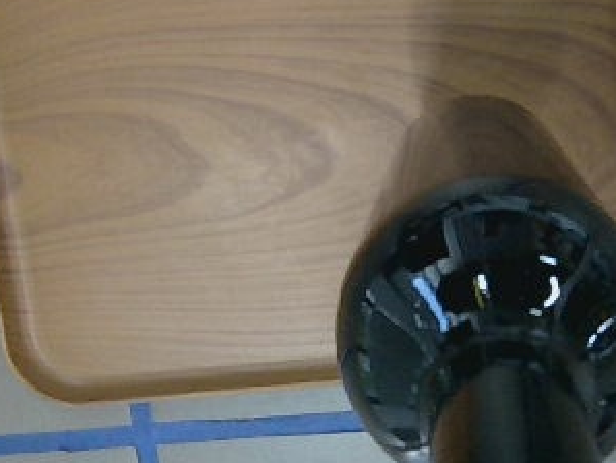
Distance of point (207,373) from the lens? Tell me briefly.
The estimated depth of point (207,373) from the camera is 0.466 m.

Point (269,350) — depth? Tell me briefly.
The camera sees point (269,350) at a depth of 0.458 m.

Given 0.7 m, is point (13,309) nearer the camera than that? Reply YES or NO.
YES

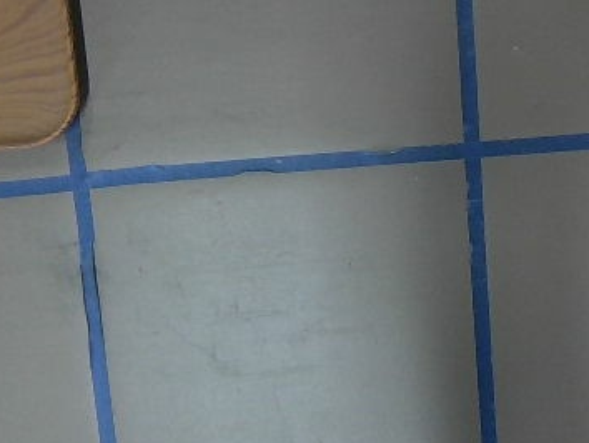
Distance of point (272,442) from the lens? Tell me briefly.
The estimated depth of point (272,442) from the camera is 0.494 m.

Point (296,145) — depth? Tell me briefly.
The camera sees point (296,145) at a depth of 0.470 m.

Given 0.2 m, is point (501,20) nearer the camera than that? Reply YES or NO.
NO

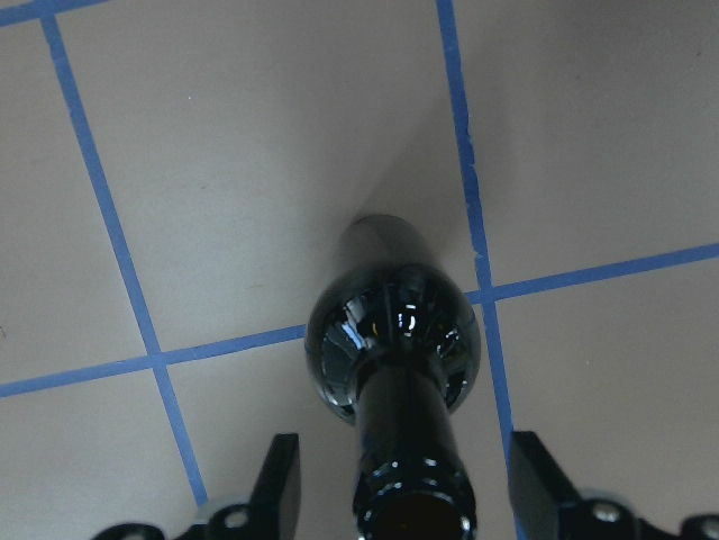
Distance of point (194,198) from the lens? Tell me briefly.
The estimated depth of point (194,198) from the camera is 0.346 m.

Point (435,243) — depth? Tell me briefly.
The camera sees point (435,243) at a depth of 0.353 m.

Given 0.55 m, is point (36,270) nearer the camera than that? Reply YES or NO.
YES

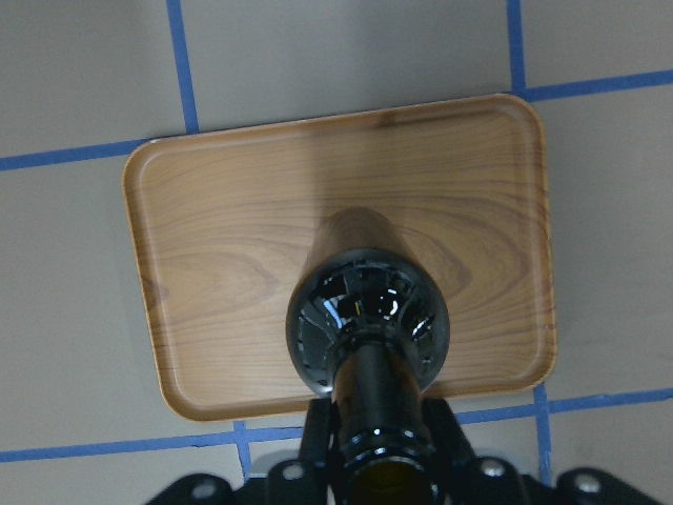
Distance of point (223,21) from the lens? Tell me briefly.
The estimated depth of point (223,21) from the camera is 0.354 m.

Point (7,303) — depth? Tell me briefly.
The camera sees point (7,303) at a depth of 0.393 m.

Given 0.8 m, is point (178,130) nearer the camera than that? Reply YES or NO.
YES

